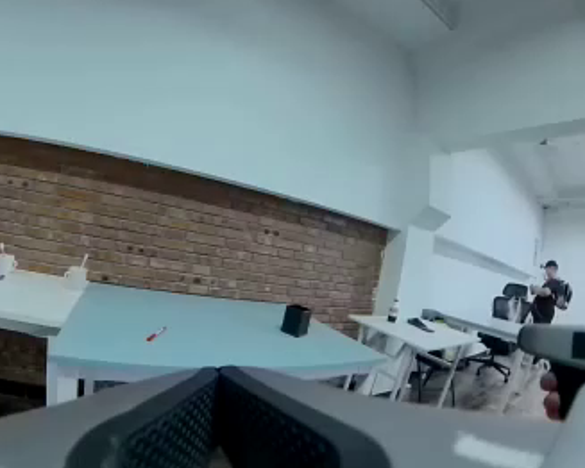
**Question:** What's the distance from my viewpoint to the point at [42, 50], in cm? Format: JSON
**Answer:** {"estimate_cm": 75.0}

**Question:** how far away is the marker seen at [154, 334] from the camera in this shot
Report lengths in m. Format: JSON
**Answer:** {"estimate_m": 0.755}

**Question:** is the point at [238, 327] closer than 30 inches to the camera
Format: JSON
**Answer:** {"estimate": false}

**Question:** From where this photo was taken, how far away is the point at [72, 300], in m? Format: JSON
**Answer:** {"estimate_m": 0.770}

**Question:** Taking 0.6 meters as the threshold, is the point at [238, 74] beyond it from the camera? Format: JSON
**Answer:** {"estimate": true}

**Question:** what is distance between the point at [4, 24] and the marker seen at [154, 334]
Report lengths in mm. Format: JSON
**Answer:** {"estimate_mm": 1651}

